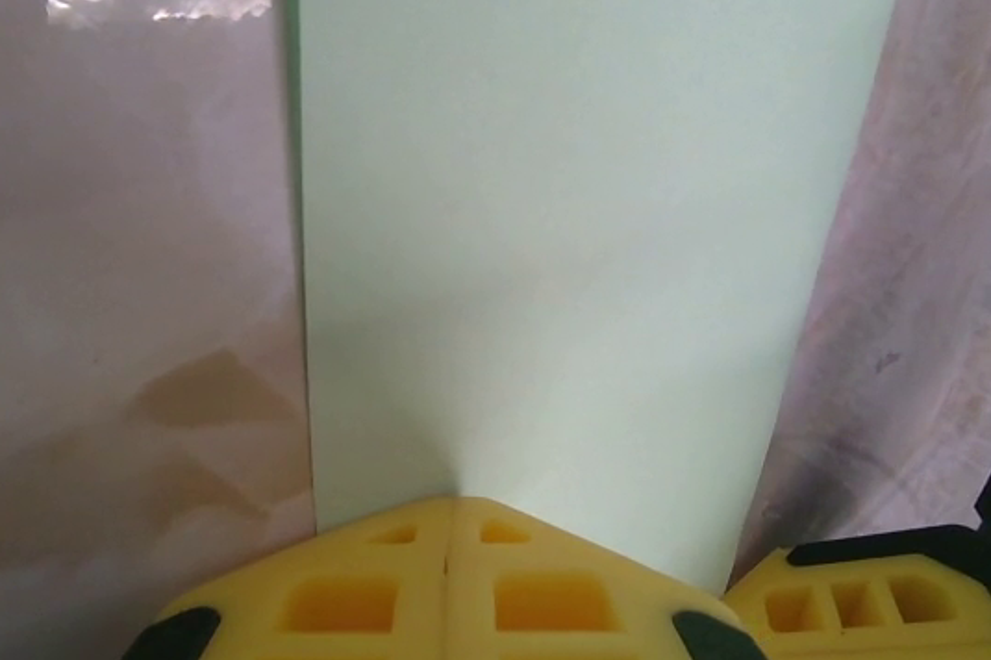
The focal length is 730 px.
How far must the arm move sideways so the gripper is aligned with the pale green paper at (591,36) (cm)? Right: 1.4 cm.
